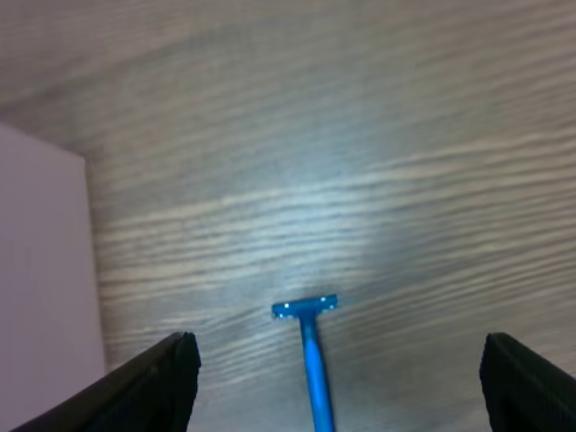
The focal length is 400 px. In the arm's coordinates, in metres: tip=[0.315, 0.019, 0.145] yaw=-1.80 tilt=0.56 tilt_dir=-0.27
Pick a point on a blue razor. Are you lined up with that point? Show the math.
Blue razor: at (303, 309)
Going straight down, the gripper lands at: (328, 299)
Error right in the picture ≈ -0.015 m
Error up in the picture ≈ -0.007 m
Picture right, in the arm's axes = (cos(yaw), sin(yaw)) = (cos(-1.80), sin(-1.80)) = (-0.227, -0.974)
Picture up, in the arm's axes = (-sin(yaw), cos(yaw)) = (0.974, -0.227)
Move = error right * picture right + error up * picture up = -0.015 * (-0.227, -0.974) + (-0.007) * (0.974, -0.227) = (-0.003, 0.016) m
Target = tip + move = (0.315, 0.019) + (-0.003, 0.016) = (0.312, 0.035) m
Length of the move = sqrt((-0.003)^2 + 0.016^2) = 0.016 m
Lined up (within 0.02 m)? 0.016 < 0.02, so yes
